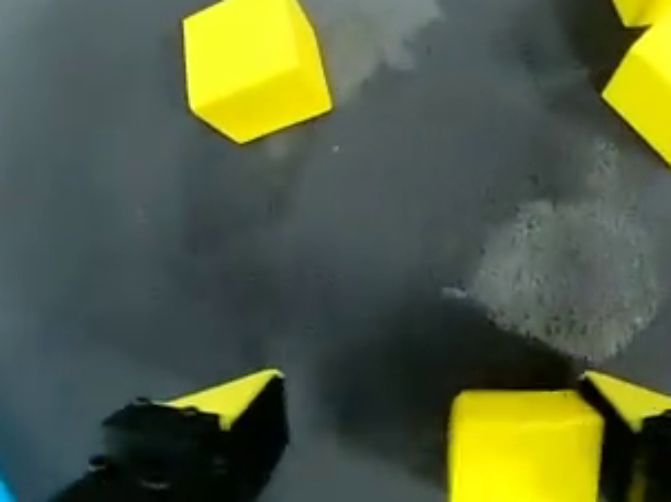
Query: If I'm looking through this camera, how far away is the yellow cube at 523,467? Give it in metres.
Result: about 0.081 m
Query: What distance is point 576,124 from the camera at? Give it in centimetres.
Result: about 11.0 cm
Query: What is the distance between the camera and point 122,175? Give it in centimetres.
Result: about 14.9 cm
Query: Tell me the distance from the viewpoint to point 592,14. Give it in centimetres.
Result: about 11.0 cm
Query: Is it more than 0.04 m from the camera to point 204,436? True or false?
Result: true
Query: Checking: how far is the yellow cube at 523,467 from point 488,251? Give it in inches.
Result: about 2.2 in
